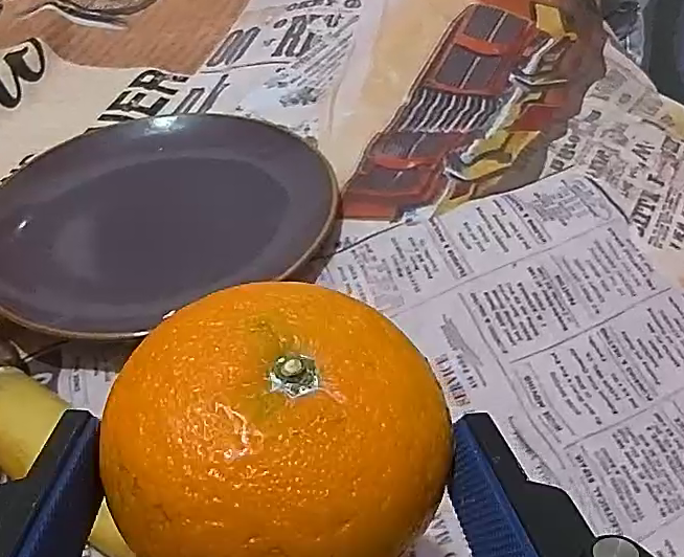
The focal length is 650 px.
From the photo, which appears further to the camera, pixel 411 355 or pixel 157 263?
pixel 157 263

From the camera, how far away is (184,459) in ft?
0.308

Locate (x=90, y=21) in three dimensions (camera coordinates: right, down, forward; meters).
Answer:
(-0.224, -0.234, 0.522)

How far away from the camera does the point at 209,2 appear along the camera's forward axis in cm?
54.0

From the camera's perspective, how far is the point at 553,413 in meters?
0.237

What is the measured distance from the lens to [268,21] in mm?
504

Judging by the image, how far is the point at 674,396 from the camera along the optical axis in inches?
9.31

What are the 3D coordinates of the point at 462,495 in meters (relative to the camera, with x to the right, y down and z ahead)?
(0.021, 0.037, 0.106)

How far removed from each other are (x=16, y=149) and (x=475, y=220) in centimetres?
31.4

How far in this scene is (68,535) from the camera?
89 mm

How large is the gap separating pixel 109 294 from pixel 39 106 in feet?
0.809

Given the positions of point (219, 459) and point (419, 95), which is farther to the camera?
point (419, 95)

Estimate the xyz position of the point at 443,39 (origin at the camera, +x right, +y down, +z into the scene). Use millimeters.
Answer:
(76, -170, 438)

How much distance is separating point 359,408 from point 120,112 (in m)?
0.388

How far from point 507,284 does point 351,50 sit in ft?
0.792

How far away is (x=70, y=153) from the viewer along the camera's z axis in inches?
14.39

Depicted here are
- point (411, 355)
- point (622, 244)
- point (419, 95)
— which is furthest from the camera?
point (419, 95)

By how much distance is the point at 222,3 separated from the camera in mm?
540

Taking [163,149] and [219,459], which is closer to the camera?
[219,459]

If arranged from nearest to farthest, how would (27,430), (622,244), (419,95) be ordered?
1. (27,430)
2. (622,244)
3. (419,95)

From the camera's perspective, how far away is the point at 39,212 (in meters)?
0.333

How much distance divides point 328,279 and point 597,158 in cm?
17.1

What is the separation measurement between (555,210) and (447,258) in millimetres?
65
